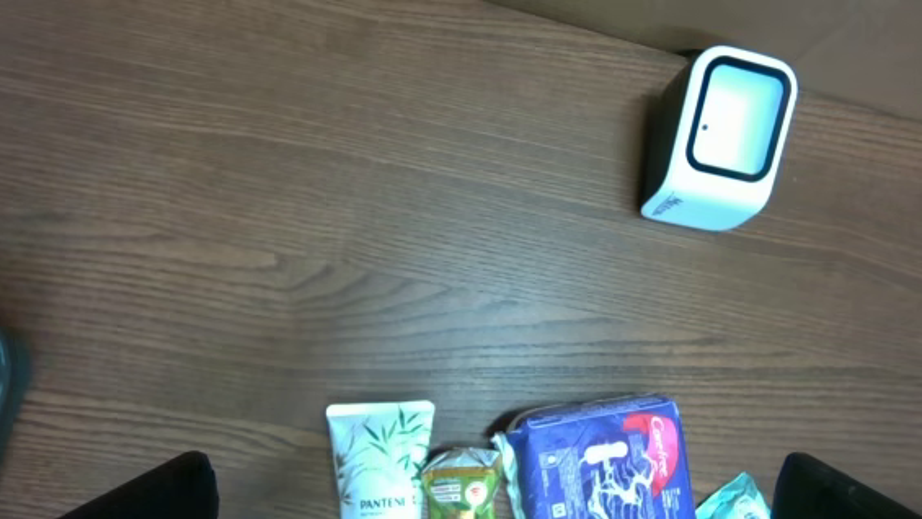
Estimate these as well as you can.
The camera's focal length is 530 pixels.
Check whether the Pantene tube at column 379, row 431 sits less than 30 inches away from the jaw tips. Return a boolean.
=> True
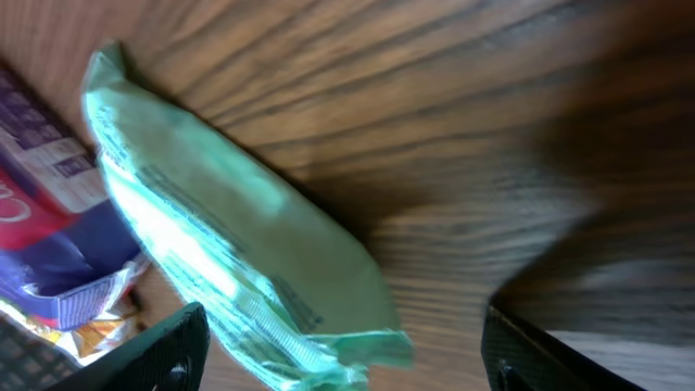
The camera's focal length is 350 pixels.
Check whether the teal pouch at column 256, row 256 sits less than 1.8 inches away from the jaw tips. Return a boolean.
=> True
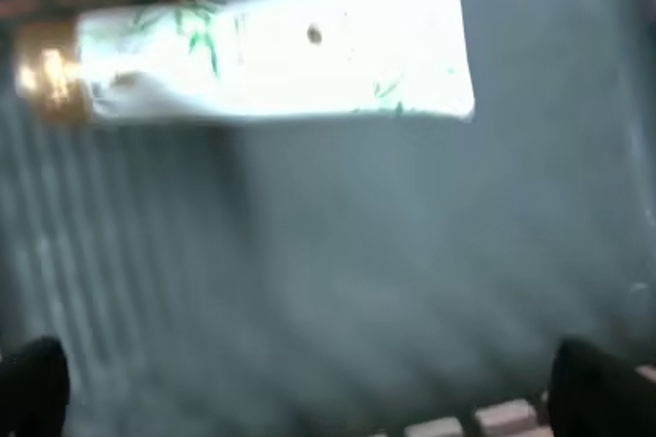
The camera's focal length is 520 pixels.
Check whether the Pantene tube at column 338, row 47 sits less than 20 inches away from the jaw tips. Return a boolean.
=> True
